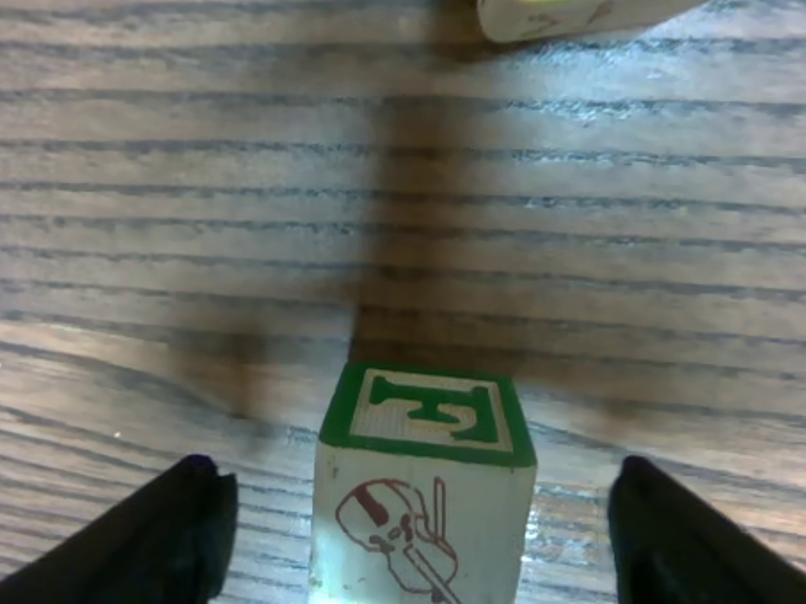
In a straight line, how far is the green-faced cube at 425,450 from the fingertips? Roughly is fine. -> 2 centimetres.
